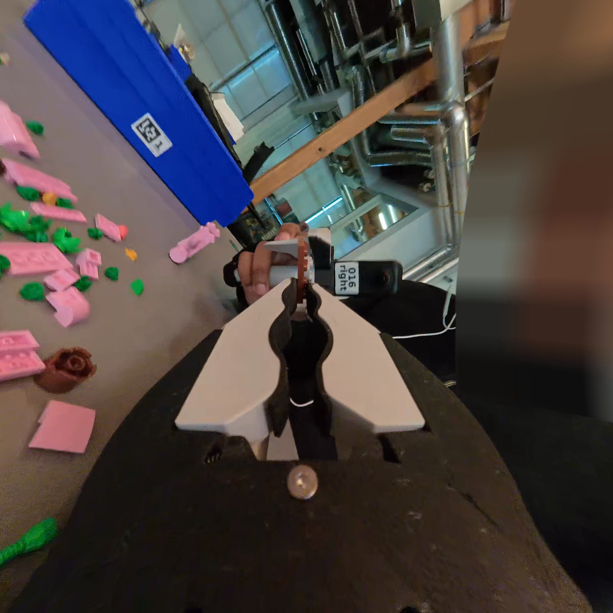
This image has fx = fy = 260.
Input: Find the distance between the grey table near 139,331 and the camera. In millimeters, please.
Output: About 165 mm
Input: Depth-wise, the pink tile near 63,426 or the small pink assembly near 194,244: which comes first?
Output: The pink tile
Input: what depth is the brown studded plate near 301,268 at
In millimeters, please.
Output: About 142 mm
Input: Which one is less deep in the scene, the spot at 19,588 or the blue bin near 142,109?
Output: The spot at 19,588
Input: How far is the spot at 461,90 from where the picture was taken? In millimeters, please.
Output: About 2251 mm
